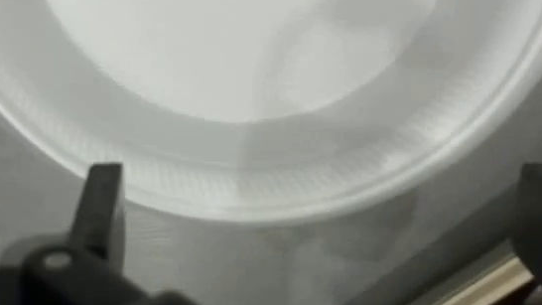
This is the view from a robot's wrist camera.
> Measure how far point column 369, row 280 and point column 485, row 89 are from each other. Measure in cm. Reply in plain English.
Close to 10.9 cm.
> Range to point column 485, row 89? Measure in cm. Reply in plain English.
I'd say 27.4 cm.
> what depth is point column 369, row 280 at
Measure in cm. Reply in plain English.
I'd estimate 34.0 cm.
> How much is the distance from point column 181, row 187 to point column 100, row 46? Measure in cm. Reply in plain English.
My estimate is 6.4 cm.
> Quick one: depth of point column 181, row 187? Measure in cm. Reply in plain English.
About 28.8 cm.
